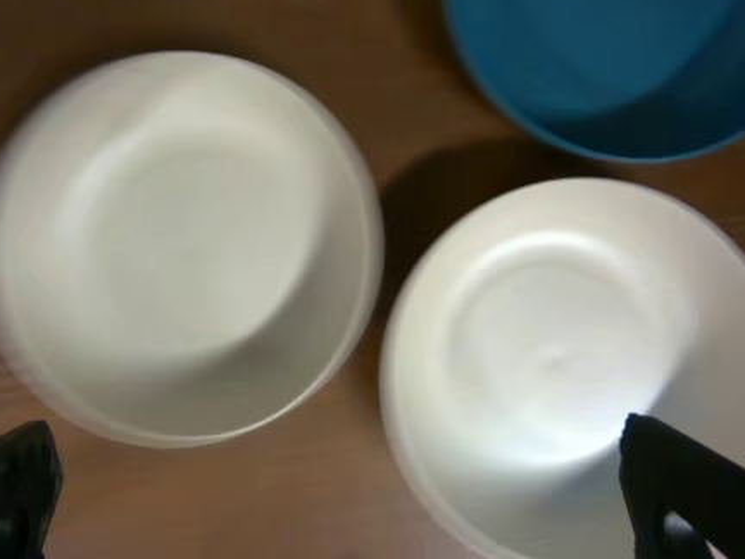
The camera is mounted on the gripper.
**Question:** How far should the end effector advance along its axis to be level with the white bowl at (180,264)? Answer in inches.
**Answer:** 8.8 in.

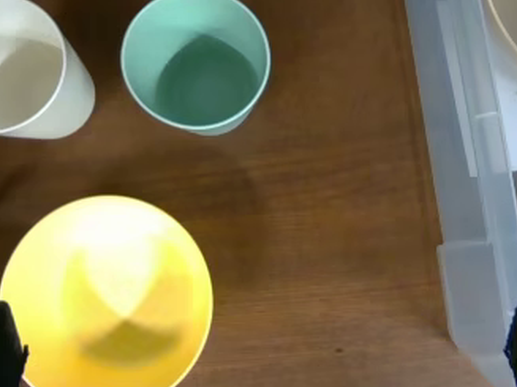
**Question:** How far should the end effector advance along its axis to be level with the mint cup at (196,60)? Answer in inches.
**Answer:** 10.6 in.

